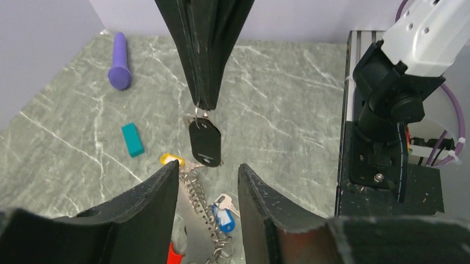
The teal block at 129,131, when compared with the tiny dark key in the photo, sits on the left.
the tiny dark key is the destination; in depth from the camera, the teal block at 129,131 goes closer
